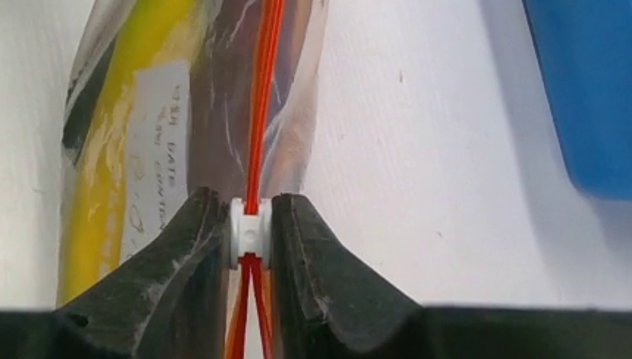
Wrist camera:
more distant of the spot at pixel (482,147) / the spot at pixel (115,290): The spot at pixel (482,147)
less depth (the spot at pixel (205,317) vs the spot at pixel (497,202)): The spot at pixel (205,317)
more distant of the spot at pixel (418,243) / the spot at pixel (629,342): The spot at pixel (418,243)
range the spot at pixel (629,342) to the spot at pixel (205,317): 3 inches
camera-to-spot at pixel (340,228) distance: 16 inches
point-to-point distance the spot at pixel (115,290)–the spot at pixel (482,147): 16 inches
